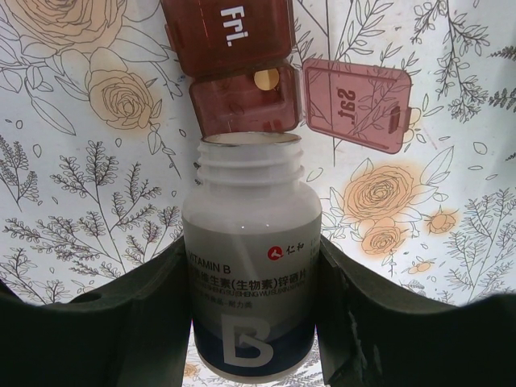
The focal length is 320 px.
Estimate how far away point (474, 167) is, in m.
0.176
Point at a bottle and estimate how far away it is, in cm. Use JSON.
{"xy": [251, 219], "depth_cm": 9.4}
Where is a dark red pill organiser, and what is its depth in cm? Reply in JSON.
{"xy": [226, 42], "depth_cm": 10.2}
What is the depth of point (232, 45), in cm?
10.2
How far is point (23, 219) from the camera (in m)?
0.167
